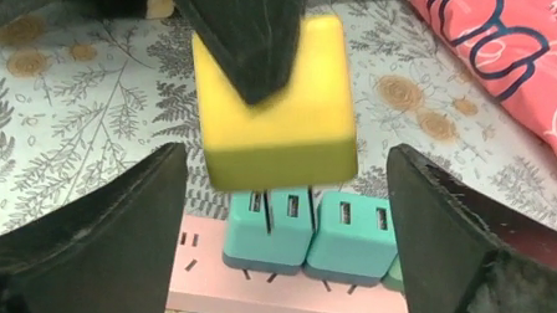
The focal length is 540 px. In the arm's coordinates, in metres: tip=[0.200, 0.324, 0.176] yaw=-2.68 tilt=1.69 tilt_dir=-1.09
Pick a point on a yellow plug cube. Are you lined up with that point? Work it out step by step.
Yellow plug cube: at (281, 140)
Going straight down, the gripper lands at: (285, 156)
Error right in the picture ≈ -0.003 m
Error up in the picture ≈ -0.006 m, after correcting for the viewing angle (in raw pixels, the point is above the landing spot)
Picture right, in the arm's axes = (cos(yaw), sin(yaw)) = (cos(-2.68), sin(-2.68)) = (-0.895, -0.445)
Picture up, in the arm's axes = (-sin(yaw), cos(yaw)) = (0.445, -0.895)
Move = error right × picture right + error up × picture up = -0.003 × (-0.895, -0.445) + (-0.006) × (0.445, -0.895) = (0.000, 0.007) m
Target = tip + move = (0.200, 0.324) + (0.000, 0.007) = (0.200, 0.331) m
Distance to move = √(0.000² + 0.007²) = 0.007 m
Lined up (within 0.02 m)? 0.007 < 0.02, so yes
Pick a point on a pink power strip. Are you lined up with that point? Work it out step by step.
Pink power strip: at (292, 301)
Going straight down, the gripper lands at: (285, 156)
Error right in the picture ≈ 0.026 m
Error up in the picture ≈ 0.028 m, after correcting for the viewing angle (in raw pixels, the point is below the landing spot)
Picture right, in the arm's axes = (cos(yaw), sin(yaw)) = (cos(-2.68), sin(-2.68)) = (-0.895, -0.445)
Picture up, in the arm's axes = (-sin(yaw), cos(yaw)) = (0.445, -0.895)
Move = error right × picture right + error up × picture up = 0.026 × (-0.895, -0.445) + 0.028 × (0.445, -0.895) = (-0.011, -0.037) m
Target = tip + move = (0.200, 0.324) + (-0.011, -0.037) = (0.189, 0.287) m
Distance to move = √((-0.011)² + (-0.037)²) = 0.039 m
Lined up (within 0.02 m)? 0.039 ≥ 0.02, so no
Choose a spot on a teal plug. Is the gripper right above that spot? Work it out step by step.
Teal plug: at (351, 257)
Going straight down, the gripper lands at: (285, 156)
Error right in the picture ≈ 0.050 m
Error up in the picture ≈ 0.037 m, after correcting for the viewing angle (in raw pixels, the point is below the landing spot)
Picture right, in the arm's axes = (cos(yaw), sin(yaw)) = (cos(-2.68), sin(-2.68)) = (-0.895, -0.445)
Picture up, in the arm's axes = (-sin(yaw), cos(yaw)) = (0.445, -0.895)
Move = error right × picture right + error up × picture up = 0.050 × (-0.895, -0.445) + 0.037 × (0.445, -0.895) = (-0.028, -0.055) m
Target = tip + move = (0.200, 0.324) + (-0.028, -0.055) = (0.172, 0.269) m
Distance to move = √((-0.028)² + (-0.055)²) = 0.062 m
Lined up (within 0.02 m)? 0.062 ≥ 0.02, so no
